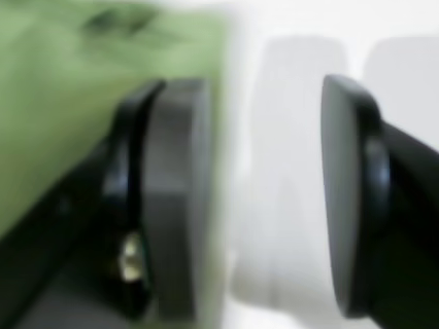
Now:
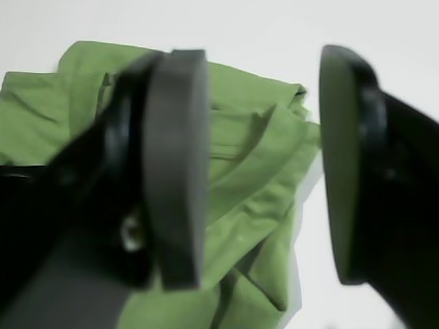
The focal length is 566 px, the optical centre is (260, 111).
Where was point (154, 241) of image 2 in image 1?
on the gripper
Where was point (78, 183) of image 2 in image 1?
on the gripper
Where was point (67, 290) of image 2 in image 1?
on the gripper
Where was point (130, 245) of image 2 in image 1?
on the gripper
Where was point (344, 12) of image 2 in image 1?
out of view
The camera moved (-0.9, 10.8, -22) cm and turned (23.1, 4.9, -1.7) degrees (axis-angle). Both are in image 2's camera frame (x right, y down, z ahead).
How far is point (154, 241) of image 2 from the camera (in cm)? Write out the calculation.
Match in image 1: it moves with the camera, so can't triangulate
Estimated depth ≈ 8.9 cm
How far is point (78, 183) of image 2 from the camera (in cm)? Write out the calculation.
Match in image 1: it moves with the camera, so can't triangulate
Estimated depth ≈ 7.9 cm
